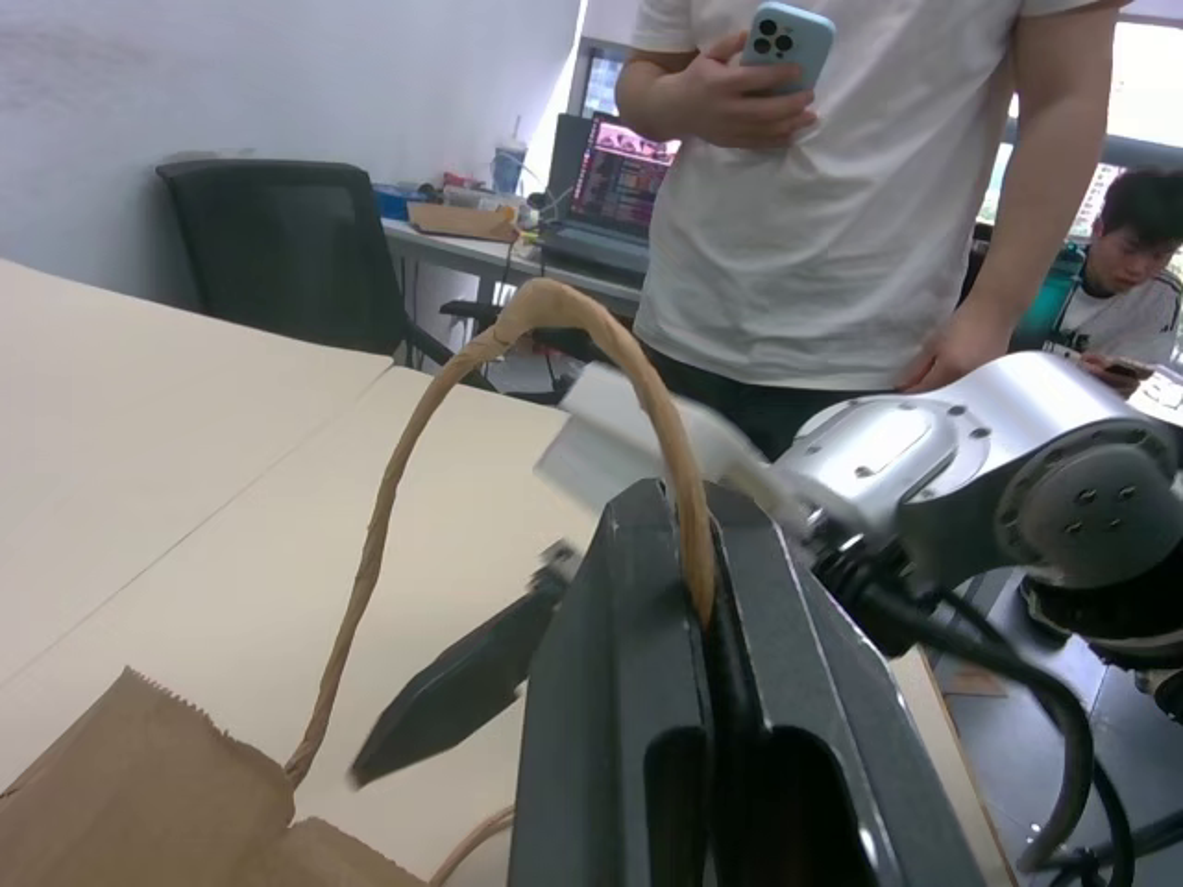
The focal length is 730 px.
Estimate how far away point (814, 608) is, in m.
0.07
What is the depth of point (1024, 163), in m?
0.76
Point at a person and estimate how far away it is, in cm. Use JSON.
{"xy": [814, 202], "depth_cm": 80.8}
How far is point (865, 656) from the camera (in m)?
0.07
